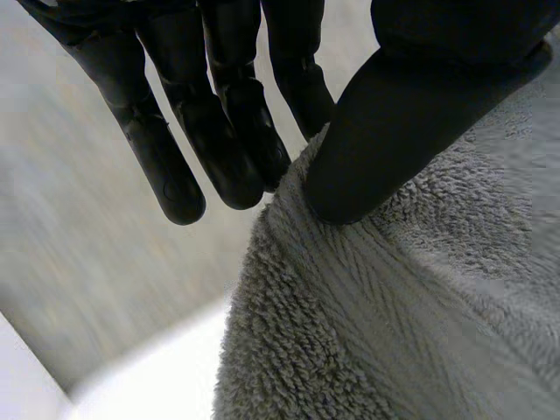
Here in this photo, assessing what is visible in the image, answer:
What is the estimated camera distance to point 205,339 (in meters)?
0.548

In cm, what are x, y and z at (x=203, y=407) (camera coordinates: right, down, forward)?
(-9.0, 22.7, 39.8)

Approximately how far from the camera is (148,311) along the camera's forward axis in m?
0.626

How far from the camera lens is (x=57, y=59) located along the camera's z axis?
1.747ft

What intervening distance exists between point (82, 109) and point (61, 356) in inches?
16.79

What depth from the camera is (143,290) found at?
61.9 centimetres

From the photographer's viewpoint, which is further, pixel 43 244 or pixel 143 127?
pixel 43 244

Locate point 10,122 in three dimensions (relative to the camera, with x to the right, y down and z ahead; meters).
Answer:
(-0.419, -0.141, 0.528)

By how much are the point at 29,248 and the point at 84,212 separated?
0.103 metres

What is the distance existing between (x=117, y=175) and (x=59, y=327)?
0.930 ft

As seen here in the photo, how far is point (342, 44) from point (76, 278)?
2.117ft

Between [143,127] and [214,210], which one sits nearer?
[143,127]

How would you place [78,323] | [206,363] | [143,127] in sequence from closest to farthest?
[143,127] → [206,363] → [78,323]

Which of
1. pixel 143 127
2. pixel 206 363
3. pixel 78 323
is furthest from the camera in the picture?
pixel 78 323

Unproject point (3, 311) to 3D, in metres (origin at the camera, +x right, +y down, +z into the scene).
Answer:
(-0.457, 0.162, 0.562)

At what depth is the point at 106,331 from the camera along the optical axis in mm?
611

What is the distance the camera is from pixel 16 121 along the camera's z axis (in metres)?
0.530

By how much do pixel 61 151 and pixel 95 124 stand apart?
70mm

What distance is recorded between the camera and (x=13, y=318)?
567 millimetres

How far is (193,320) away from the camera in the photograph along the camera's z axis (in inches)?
25.25

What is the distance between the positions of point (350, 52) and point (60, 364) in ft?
2.558

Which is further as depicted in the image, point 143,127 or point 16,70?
point 16,70

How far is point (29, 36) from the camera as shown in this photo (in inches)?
20.40
